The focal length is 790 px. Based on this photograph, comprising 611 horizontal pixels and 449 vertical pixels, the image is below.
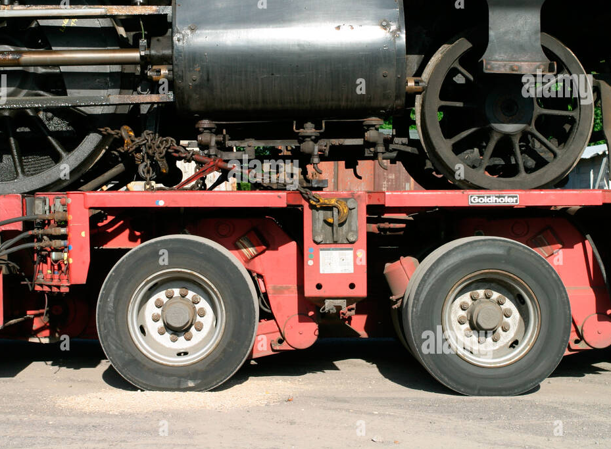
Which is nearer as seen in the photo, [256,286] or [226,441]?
[226,441]

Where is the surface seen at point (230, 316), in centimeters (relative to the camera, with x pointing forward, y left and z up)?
(633, 60, -74)

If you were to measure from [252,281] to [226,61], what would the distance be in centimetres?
185

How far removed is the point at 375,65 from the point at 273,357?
3.13 m

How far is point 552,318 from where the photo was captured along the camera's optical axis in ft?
21.4

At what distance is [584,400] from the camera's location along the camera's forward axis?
6.41 metres

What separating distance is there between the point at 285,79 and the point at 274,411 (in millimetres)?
2667

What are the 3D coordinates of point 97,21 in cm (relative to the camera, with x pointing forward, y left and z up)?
(698, 187, 183)

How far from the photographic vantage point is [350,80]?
6.58m

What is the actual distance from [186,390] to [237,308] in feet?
2.55

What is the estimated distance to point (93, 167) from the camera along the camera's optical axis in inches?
288

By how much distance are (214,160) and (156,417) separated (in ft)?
7.51

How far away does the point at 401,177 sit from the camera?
2816 cm

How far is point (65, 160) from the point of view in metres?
7.09

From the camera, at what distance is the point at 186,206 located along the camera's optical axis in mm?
6373

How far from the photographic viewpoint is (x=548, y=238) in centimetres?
708

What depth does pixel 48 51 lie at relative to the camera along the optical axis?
22.2 ft

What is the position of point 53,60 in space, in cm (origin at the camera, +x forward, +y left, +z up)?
(672, 219, 143)

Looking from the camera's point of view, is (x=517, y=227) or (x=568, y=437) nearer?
(x=568, y=437)

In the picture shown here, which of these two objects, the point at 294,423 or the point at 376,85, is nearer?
the point at 294,423

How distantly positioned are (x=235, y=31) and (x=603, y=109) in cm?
348
